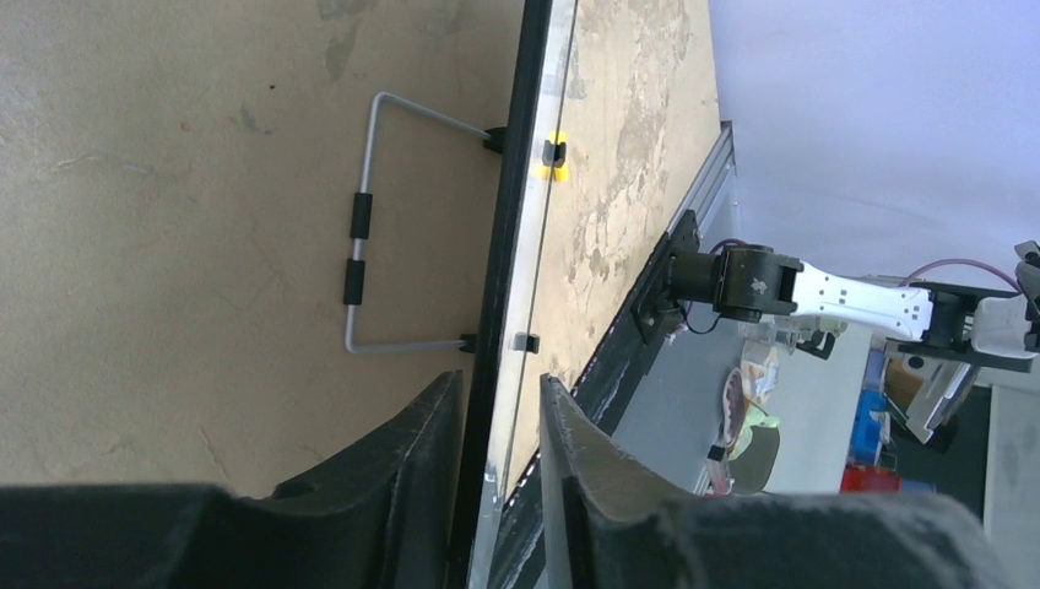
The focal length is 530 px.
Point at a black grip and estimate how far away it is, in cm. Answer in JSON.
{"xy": [362, 199], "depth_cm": 30.1}
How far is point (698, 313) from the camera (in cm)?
79.8
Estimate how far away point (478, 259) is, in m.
0.395
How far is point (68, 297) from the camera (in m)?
0.202
